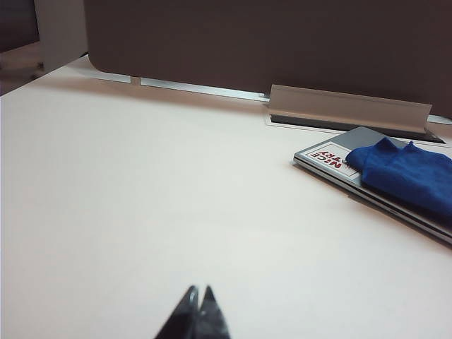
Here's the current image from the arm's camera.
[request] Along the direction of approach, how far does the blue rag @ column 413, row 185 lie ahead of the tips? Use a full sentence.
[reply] The axial distance from the jaws to the blue rag @ column 413, row 185 is 10.8 in.
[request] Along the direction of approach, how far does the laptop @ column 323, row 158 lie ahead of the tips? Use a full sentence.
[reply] The axial distance from the jaws to the laptop @ column 323, row 158 is 14.9 in.
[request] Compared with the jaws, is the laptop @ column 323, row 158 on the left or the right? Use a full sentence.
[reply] To bring the tool in line with the laptop @ column 323, row 158, nudge it right.
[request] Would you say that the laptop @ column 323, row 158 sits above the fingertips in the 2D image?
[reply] Yes.
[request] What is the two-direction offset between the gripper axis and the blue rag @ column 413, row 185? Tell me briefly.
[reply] You'd move 9.0 in right and 5.0 in down.
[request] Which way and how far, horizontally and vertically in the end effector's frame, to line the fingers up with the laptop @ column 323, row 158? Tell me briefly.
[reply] Shift 5.8 in right and 5.7 in down.
